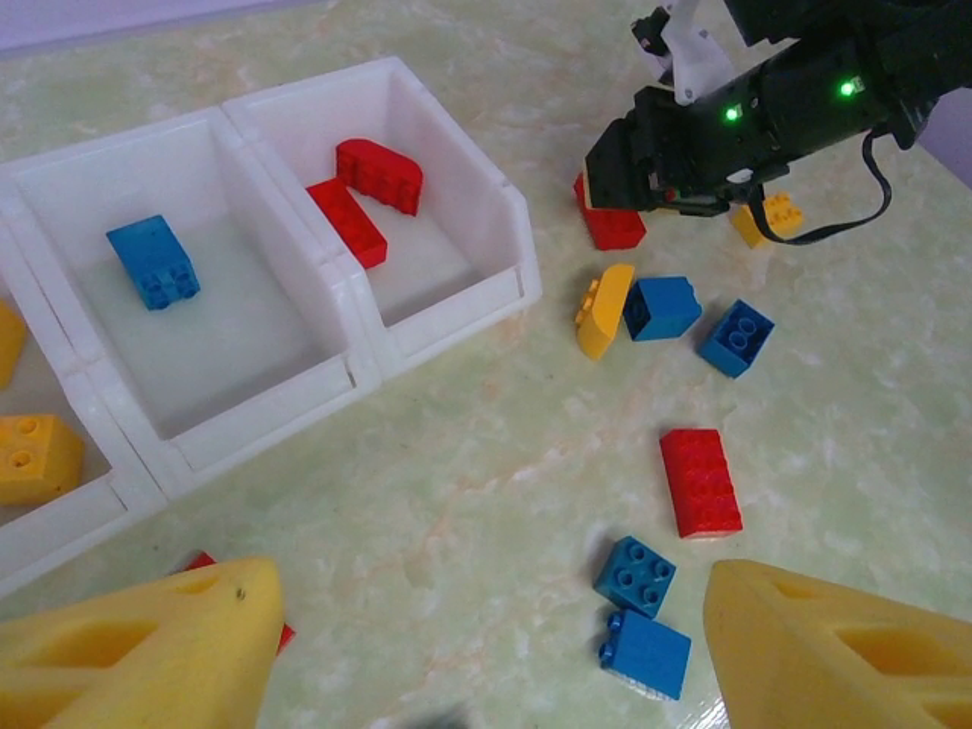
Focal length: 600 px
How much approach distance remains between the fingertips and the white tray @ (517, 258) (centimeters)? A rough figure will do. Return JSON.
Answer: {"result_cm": 29}
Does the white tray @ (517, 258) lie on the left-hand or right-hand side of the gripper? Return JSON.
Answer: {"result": "right"}
